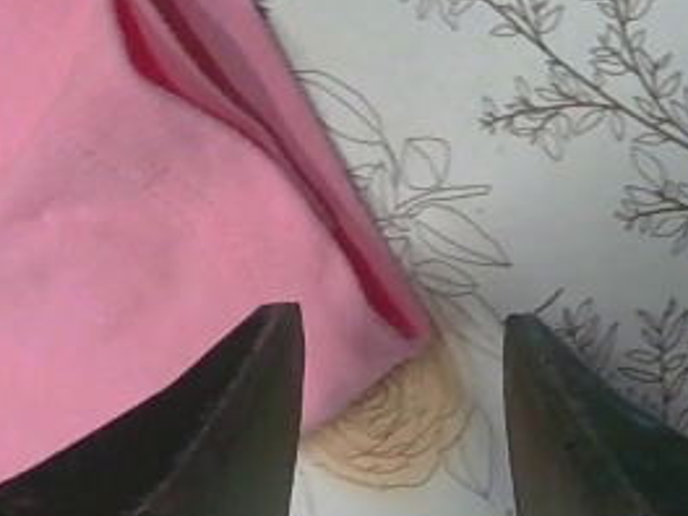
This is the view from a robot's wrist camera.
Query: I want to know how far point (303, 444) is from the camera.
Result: 192mm.
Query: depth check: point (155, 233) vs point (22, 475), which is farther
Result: Looks like point (155, 233).
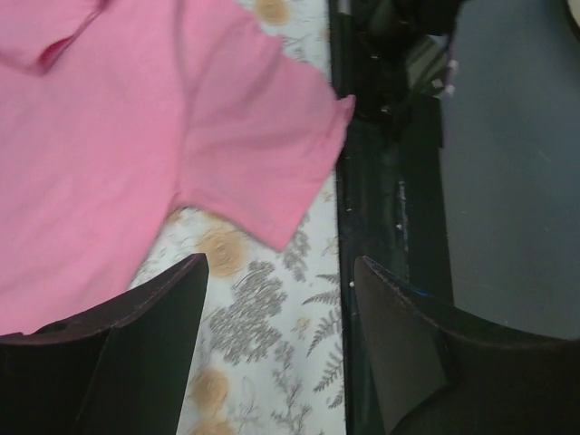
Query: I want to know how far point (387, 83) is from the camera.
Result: 393mm.
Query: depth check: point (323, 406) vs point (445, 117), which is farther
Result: Looks like point (445, 117).
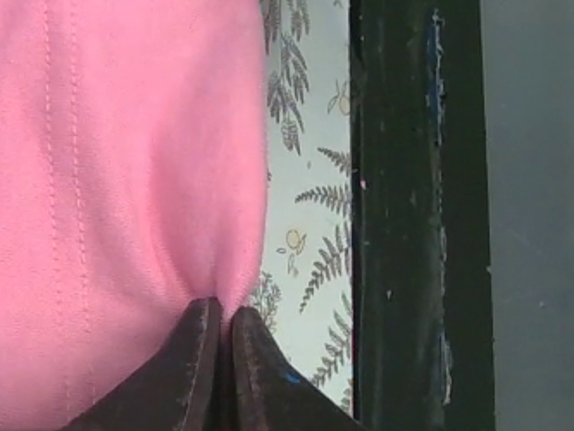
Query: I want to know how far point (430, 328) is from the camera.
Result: 333mm.
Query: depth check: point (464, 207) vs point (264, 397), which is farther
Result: Looks like point (464, 207).
